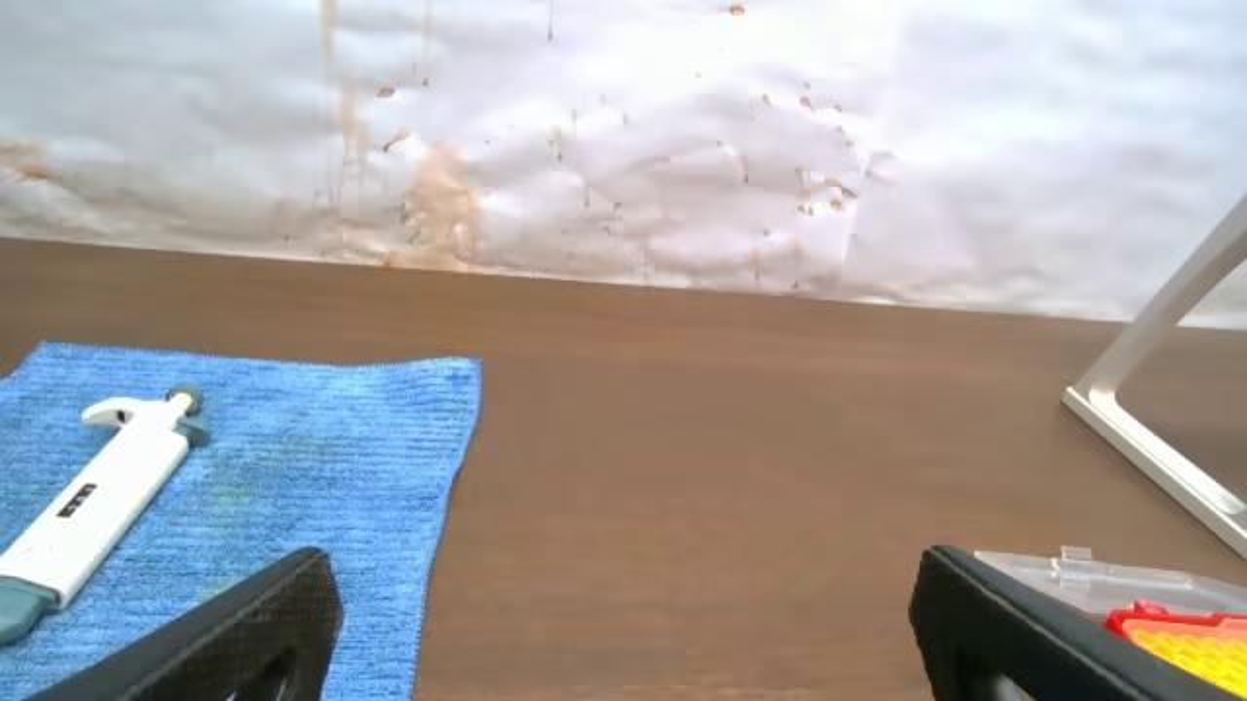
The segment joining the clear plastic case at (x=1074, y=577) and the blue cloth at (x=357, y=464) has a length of 0.386 m.
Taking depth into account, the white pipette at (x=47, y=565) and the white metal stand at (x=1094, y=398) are 0.645 m apart.
